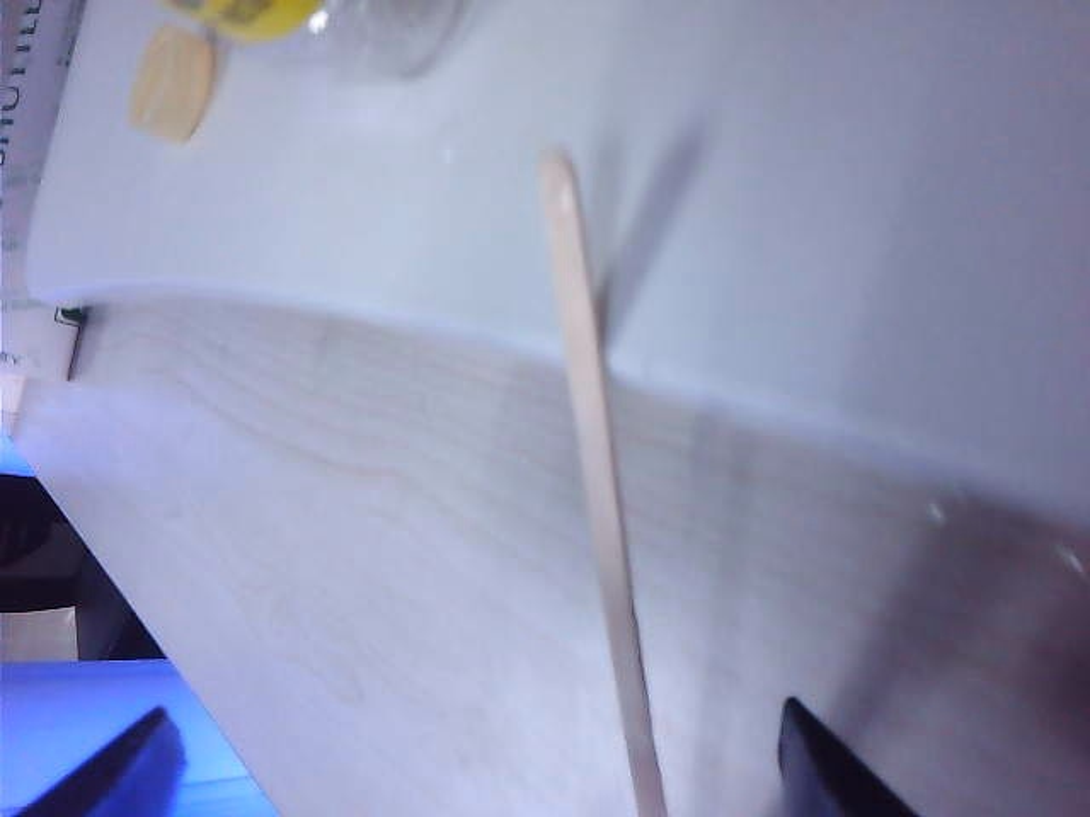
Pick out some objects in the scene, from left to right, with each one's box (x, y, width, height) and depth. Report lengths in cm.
- white printed box: [0, 0, 83, 419]; 48.6 cm
- white plastic board: [29, 0, 1061, 519]; 8.2 cm
- wooden stir stick: [540, 150, 128, 667]; 11.1 cm

